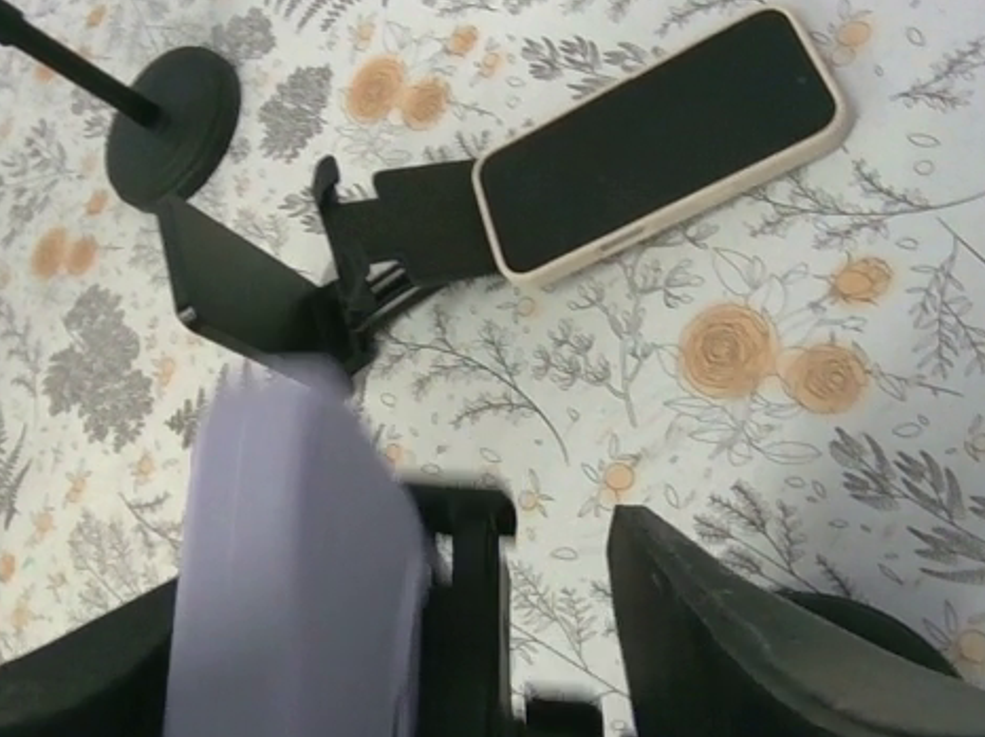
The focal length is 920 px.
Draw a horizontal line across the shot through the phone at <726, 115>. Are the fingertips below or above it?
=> Below.
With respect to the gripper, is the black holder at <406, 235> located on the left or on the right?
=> Left.
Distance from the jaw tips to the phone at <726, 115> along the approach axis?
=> 9.9 inches.
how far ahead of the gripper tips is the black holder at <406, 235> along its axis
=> 9.6 inches.
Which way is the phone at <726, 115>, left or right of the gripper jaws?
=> Right.
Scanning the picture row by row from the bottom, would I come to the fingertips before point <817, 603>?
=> No.
